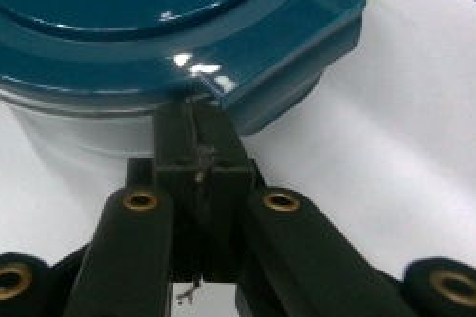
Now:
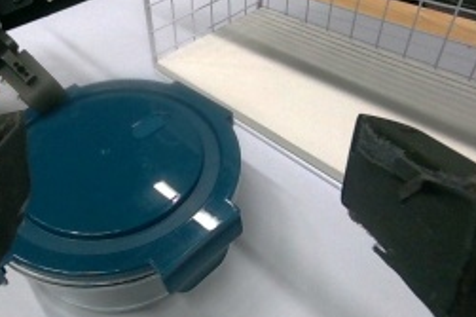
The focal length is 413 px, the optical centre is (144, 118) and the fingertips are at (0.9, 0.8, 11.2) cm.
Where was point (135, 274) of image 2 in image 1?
[175, 97]
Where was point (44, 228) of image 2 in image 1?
[14, 18]
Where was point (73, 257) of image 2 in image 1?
[64, 65]
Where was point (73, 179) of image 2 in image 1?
out of view
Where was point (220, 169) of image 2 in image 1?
out of view
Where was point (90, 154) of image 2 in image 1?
out of view
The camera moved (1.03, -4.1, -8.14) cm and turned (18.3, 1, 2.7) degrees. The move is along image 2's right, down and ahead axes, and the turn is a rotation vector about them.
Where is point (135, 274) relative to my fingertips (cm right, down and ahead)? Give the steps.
Same point in image 1: (175, 97)
Lens distortion: small
Corrected for the turn = (175, 97) rotated by (-18.3, -1, -2.7) degrees = (171, 230)
Shift in y = 230 − 274 = -44 px
Pixels from centre = 230 − 118 = 112 px
Depth = (focal length × move down − pixels from centre × move ahead) / shift = (413 × (-4.1) − 112 × (-8.14)) / (-44) = (-1693.3 − (-911.68)) / (-44) = -781.62 / (-44) = 17.8 cm
Right of the camera = (x − centre x) × depth / focal length = (135 − 144) × 17.8 / 413 = -0.4 cm
Down from the camera = (y − centre y) × depth / focal length = (274 − 118) × 17.8 / 413 = 6.7 cm
Offset = (right, down, depth) − fingertips = (-0.4, 6.7, 17.8) − (0.9, 0.8, 11.2) = (-1.3, 5.9, 6.6) cm
If I closed now, would that point be between the fingertips? no
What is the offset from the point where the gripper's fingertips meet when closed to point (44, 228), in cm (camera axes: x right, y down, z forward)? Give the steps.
Same point in image 1: (14, 18)
Lens distortion: small
Corrected for the turn = (14, 18) rotated by (-18.3, -1, -2.7) degrees = (8, 158)
Shift in y = 158 − 228 = -70 px
Pixels from centre = 158 − 118 = 40 px
Depth = (focal length × move down − pixels from centre × move ahead) / shift = (413 × (-4.1) − 40 × (-8.14)) / (-70) = (-1693.3 − (-325.6)) / (-70) = -1367.7 / (-70) = 19.5 cm
Right of the camera = (x − centre x) × depth / focal length = (44 − 144) × 19.5 / 413 = -4.7 cm
Down from the camera = (y − centre y) × depth / focal length = (228 − 118) × 19.5 / 413 = 5.2 cm
Offset = (right, down, depth) − fingertips = (-4.7, 5.2, 19.5) − (0.9, 0.8, 11.2) = (-5.6, 4.4, 8.3) cm
If I closed now, would that point be between the fingertips? no
